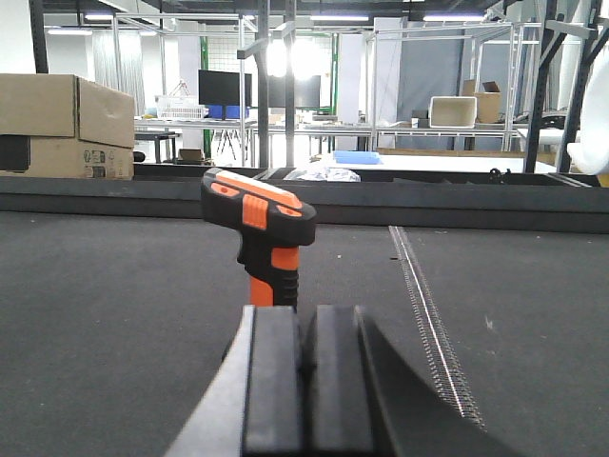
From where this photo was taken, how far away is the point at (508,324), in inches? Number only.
21.4
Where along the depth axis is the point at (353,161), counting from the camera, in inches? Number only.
90.6
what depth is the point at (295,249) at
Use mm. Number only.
426
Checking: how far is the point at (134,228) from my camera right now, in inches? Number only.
35.8
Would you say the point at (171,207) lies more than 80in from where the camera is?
No.
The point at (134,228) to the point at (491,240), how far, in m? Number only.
0.668
